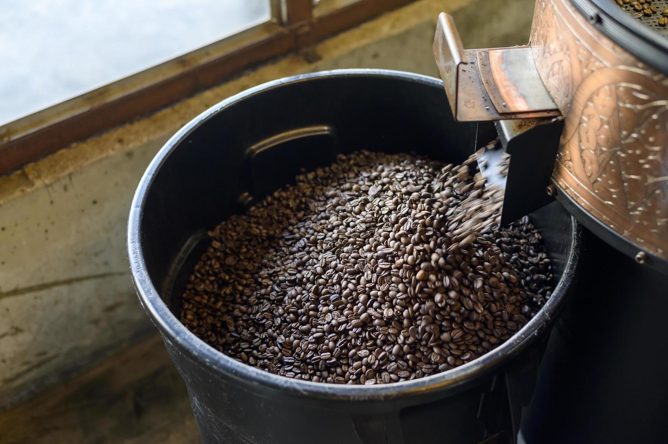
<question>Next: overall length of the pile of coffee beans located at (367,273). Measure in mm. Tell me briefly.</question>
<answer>430 mm.</answer>
